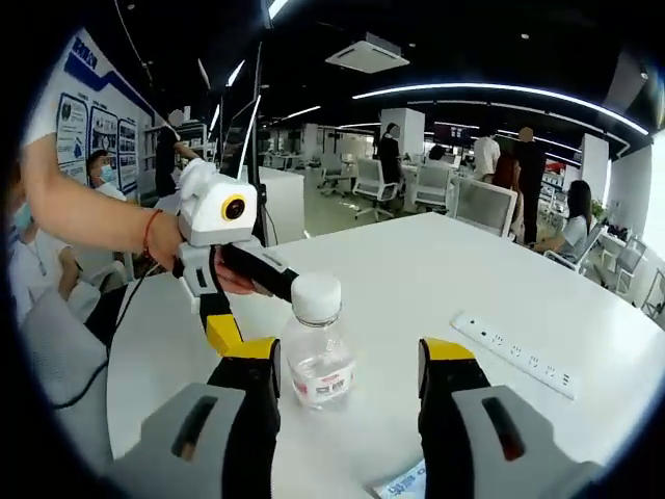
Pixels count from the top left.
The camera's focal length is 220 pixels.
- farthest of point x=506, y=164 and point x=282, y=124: Point x=282, y=124
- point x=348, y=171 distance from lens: 4.52 m
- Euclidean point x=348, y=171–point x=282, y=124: 2.13 m
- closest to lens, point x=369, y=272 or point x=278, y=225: Point x=369, y=272
